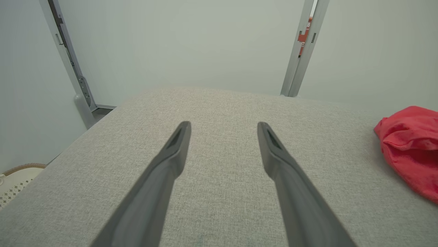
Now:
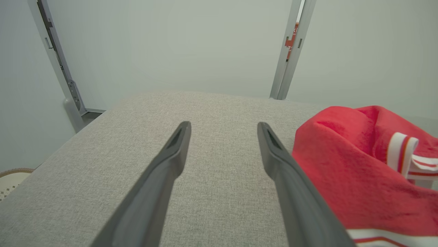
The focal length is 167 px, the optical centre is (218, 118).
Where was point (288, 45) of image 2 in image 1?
[301, 40]
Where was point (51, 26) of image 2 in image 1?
[61, 22]
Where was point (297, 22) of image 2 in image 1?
[311, 16]
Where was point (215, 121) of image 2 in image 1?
[227, 119]
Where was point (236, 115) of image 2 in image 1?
[249, 113]
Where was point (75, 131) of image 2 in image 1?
[86, 128]
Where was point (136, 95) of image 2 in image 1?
[145, 92]
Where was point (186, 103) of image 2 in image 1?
[197, 100]
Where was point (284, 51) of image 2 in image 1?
[296, 46]
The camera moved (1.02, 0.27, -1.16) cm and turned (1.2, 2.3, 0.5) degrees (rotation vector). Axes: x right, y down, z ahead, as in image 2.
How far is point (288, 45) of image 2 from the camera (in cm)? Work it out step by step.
Same point in image 1: (301, 40)
Lens distortion: small
Corrected for the turn = (301, 40) rotated by (-1.2, -2.3, -0.5) degrees = (291, 45)
Shift in x = 291 - 288 = 3 px, too small to triangulate
Depth by eye ≈ 65.2 cm
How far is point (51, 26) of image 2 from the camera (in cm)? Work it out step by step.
Same point in image 1: (61, 22)
Lens distortion: too large to triangulate
Depth by eye ≈ 65.9 cm
